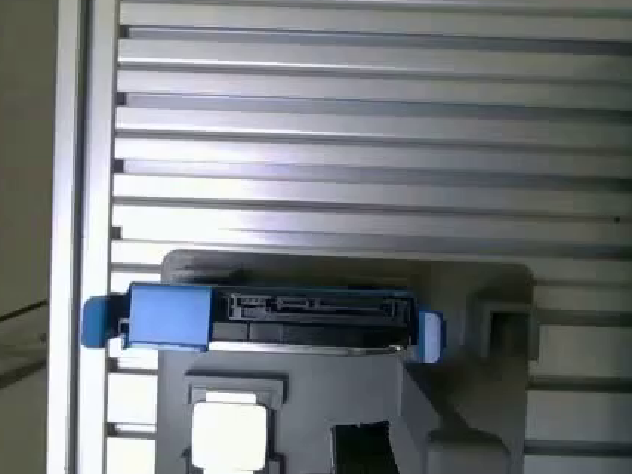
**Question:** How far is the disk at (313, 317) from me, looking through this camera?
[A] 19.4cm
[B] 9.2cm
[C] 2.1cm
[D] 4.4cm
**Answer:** A

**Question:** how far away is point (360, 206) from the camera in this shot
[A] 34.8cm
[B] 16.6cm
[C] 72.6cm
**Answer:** A

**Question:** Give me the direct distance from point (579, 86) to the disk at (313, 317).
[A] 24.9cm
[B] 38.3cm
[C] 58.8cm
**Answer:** A

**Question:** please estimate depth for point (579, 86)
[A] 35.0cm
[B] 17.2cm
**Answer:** A

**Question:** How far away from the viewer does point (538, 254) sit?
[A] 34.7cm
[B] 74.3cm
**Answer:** A

